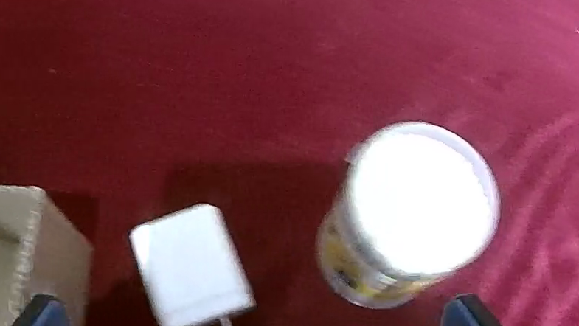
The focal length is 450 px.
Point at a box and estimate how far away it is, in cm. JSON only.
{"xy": [32, 246], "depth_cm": 14.8}
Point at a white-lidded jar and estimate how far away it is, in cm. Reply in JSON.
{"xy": [408, 224], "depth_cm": 15.0}
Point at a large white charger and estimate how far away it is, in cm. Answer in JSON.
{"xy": [190, 279], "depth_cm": 19.0}
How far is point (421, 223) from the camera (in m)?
0.149
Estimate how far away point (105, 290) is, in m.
0.209
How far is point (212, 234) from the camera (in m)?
0.198
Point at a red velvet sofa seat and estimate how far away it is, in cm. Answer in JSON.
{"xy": [268, 69], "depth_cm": 26.8}
